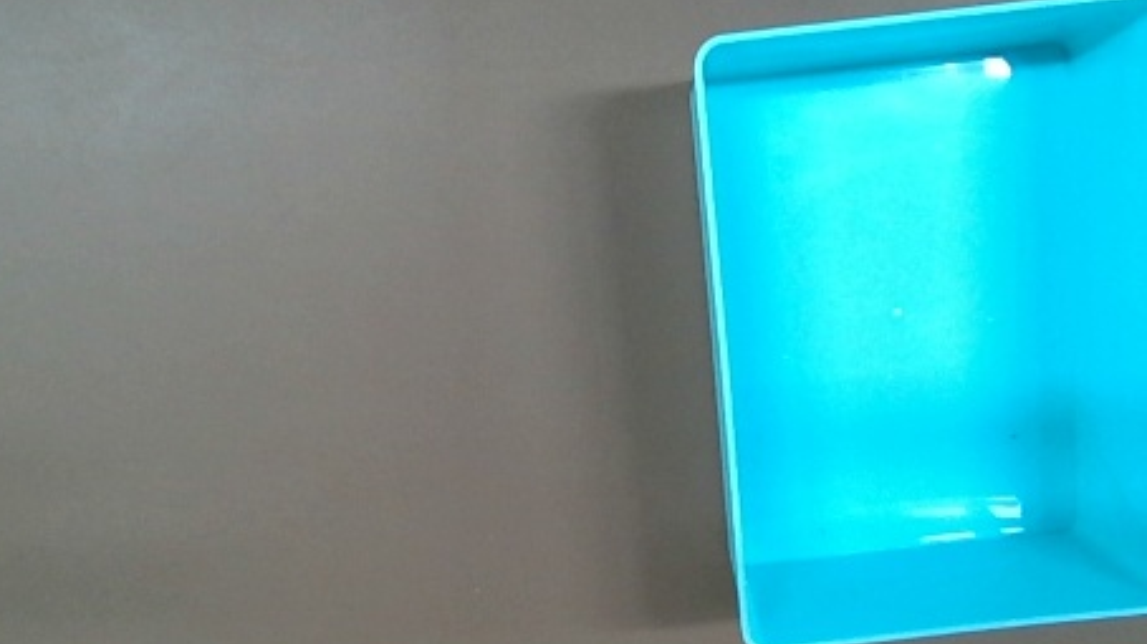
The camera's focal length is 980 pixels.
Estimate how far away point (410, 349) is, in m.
0.601
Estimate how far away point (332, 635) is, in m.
0.634
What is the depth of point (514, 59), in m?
0.570
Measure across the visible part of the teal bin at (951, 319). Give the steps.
True span ≈ 32.7 cm
Edges: (939, 10), (990, 629)
Span in the image = √((990 - 939)² + (629 - 10)²) = 621 px
